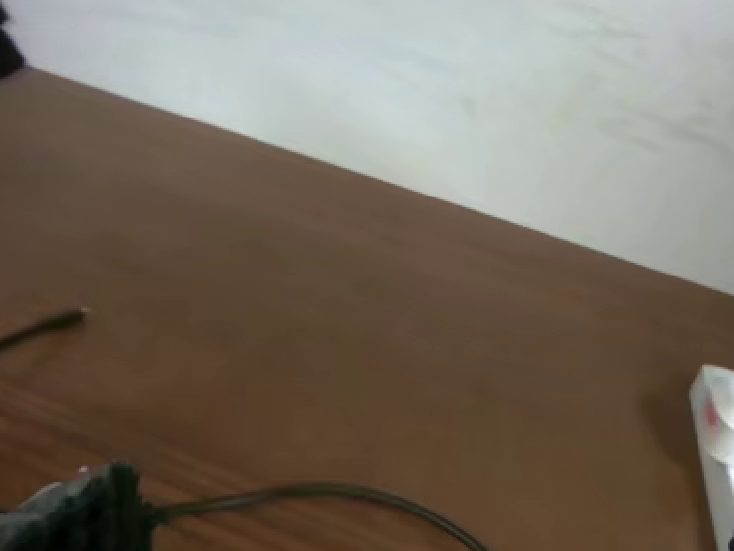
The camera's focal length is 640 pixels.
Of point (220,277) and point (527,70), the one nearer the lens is point (220,277).
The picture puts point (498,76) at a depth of 56.4 centimeters.
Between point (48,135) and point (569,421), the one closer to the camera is point (569,421).
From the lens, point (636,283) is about 56.4 centimeters away.
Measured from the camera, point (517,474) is 33.9 centimeters away.
